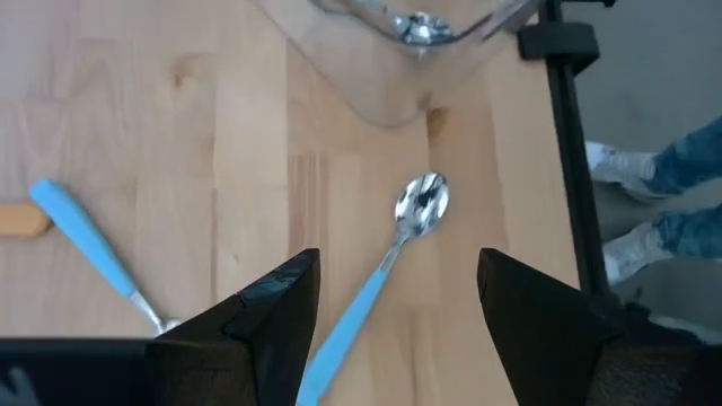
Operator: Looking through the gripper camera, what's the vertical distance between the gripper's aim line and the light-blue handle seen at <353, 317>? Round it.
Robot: Down: 8 cm
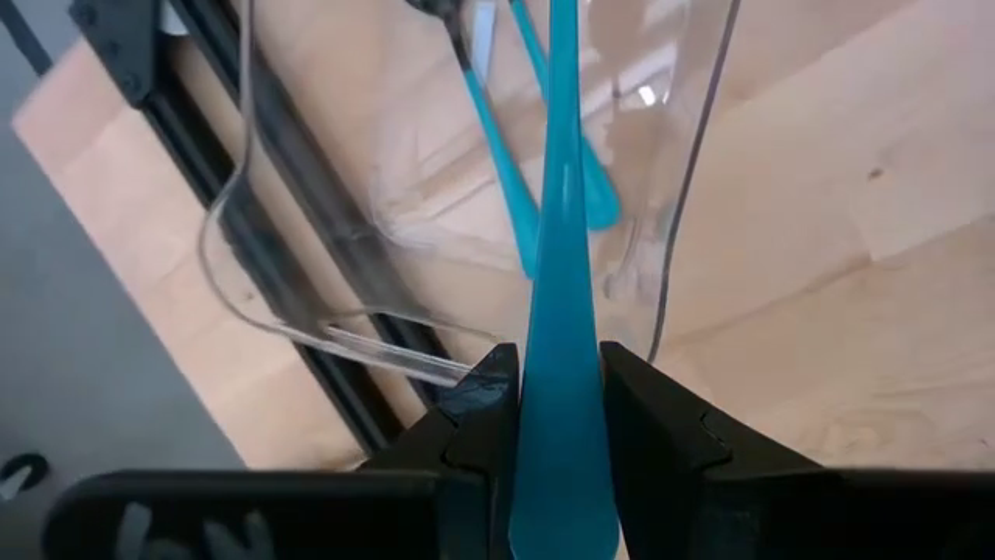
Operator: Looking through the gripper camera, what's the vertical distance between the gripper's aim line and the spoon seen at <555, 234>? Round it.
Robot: Up: 3 cm
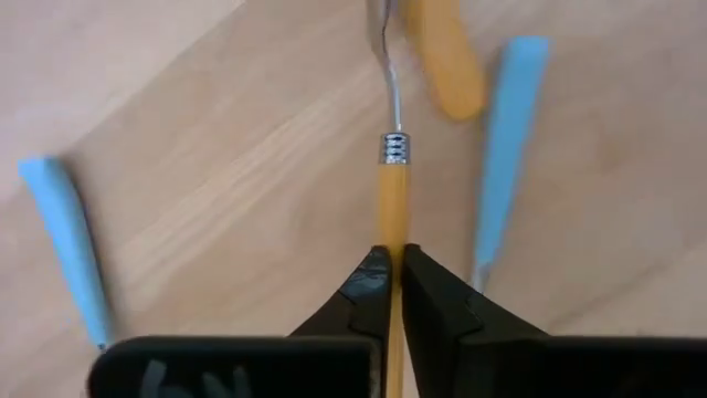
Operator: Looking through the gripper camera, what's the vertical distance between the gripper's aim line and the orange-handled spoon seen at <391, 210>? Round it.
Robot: Up: 2 cm
